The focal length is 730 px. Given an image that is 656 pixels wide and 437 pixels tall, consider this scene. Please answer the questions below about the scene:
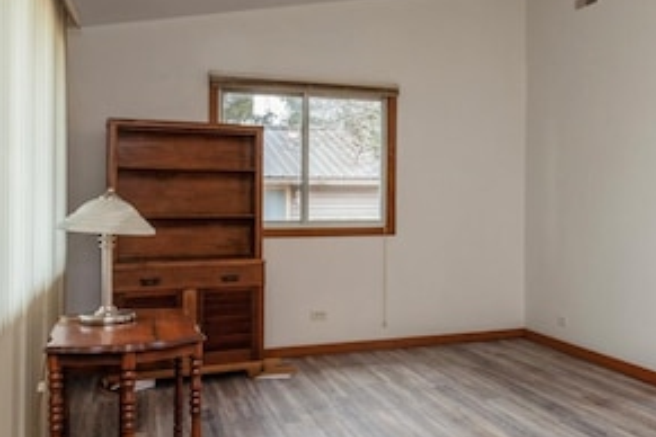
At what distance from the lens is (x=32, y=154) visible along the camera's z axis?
3.50 meters

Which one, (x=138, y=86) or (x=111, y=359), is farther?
(x=138, y=86)

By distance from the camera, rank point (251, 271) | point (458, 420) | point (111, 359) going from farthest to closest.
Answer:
point (251, 271) → point (458, 420) → point (111, 359)

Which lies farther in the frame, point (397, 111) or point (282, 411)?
point (397, 111)

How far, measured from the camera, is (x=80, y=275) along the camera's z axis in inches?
218

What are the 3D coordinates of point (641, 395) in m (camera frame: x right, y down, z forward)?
(1.94, 1.09, 4.25)

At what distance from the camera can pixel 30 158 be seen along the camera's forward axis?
3.42 metres

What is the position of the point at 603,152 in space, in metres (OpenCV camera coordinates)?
(1.99, -0.48, 5.12)

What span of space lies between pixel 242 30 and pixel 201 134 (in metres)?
1.00

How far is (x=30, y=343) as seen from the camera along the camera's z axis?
3.28m

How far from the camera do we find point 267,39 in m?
5.87

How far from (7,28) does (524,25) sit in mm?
4629

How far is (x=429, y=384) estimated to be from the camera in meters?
4.76

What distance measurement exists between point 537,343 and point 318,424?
2.71m

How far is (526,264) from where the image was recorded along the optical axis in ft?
20.6

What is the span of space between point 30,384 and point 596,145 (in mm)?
3947

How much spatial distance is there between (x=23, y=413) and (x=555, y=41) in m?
4.67

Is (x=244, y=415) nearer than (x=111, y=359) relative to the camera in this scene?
No

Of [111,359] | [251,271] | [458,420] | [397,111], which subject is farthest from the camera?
[397,111]

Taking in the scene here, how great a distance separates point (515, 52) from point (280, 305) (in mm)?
2965

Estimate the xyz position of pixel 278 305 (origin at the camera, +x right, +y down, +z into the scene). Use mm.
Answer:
(-362, 687, 5819)

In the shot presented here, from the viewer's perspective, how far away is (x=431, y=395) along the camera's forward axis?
4470 millimetres

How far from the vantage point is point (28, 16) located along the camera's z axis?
3.37m
